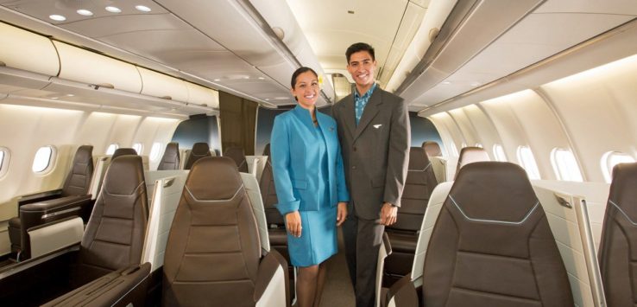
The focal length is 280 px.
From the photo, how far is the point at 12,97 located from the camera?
13.7 ft

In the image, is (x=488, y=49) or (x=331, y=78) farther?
(x=331, y=78)

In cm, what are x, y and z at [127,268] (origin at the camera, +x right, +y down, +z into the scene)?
(-113, 68, 165)

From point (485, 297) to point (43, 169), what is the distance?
8145 mm

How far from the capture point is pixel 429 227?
1.49 m

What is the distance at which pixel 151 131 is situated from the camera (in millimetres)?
9086

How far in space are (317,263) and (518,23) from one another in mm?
2174

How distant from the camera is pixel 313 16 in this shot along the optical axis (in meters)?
4.48

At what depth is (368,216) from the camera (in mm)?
1965

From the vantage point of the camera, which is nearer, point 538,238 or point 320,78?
point 538,238

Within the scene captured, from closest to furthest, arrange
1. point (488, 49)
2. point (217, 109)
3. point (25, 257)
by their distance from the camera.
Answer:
point (488, 49) < point (25, 257) < point (217, 109)

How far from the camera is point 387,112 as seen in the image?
6.56 feet

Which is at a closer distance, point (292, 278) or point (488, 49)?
point (488, 49)

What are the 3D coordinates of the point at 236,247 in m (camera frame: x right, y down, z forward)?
(-0.56, 0.65, 1.91)

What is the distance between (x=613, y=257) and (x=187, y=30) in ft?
10.5

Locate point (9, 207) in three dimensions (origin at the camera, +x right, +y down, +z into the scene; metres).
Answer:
(-5.70, 0.99, 5.12)

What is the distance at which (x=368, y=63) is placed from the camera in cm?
203

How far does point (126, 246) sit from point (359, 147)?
191 centimetres

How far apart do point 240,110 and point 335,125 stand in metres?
6.12

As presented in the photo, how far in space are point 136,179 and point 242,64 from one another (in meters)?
2.10

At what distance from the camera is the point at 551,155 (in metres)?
4.66

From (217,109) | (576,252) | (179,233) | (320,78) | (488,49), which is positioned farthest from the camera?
(217,109)

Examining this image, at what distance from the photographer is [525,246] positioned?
130 centimetres
